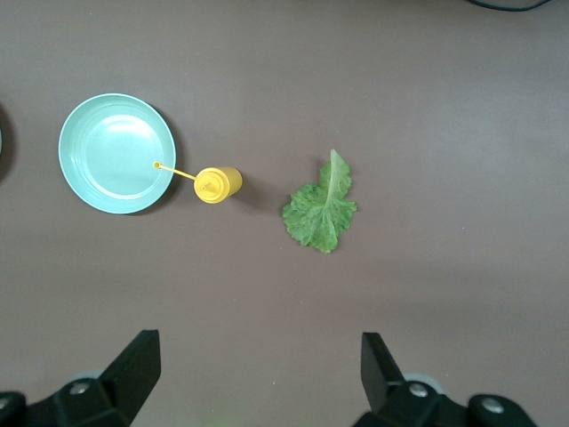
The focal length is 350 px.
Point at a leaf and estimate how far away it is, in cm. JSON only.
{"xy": [316, 213], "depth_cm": 59.2}
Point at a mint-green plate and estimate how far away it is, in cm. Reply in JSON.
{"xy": [113, 137], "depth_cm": 58.6}
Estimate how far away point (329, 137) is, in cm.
58.5
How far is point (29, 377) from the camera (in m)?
0.660
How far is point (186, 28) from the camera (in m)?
0.565
